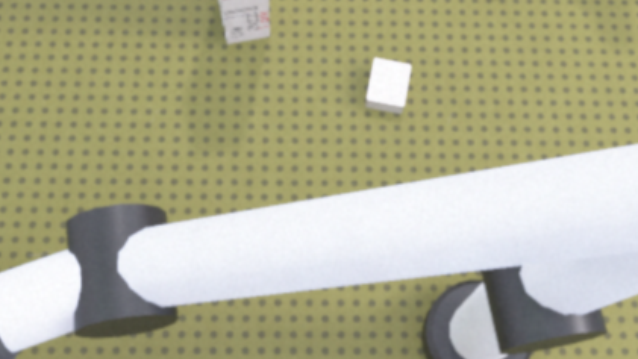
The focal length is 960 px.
distance to the spot at pixel column 376, row 64 minus distance to the spot at pixel column 467, row 246: 341 mm
camera-to-block at column 388, row 85 distance: 762 mm
the spot at pixel column 365, row 324 z-depth: 719 mm
the spot at pixel column 302, row 181 distance to camera: 752 mm
depth reading for the spot at pixel column 70, row 168: 748 mm
the spot at pixel column 196, row 61 vs the spot at pixel column 320, row 221 farther: The spot at pixel column 196, row 61
